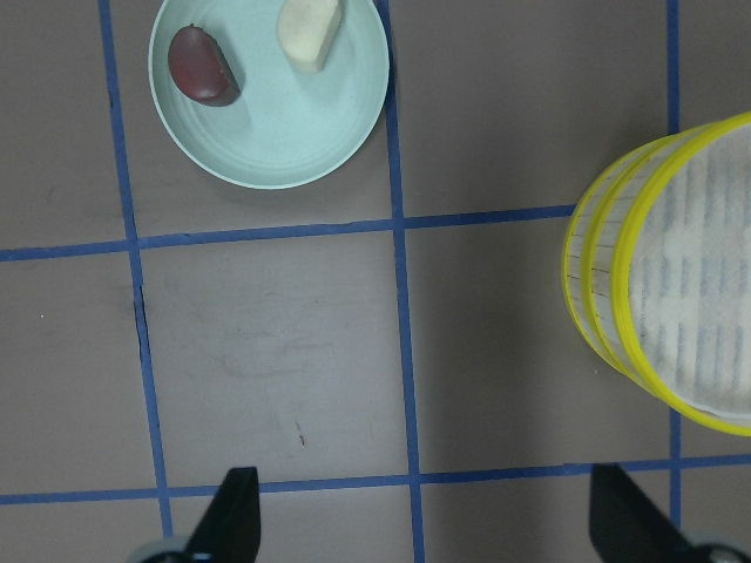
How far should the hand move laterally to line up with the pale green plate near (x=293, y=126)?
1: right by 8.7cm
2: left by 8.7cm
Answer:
2
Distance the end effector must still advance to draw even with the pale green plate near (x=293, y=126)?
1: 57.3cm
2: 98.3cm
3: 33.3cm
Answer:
3
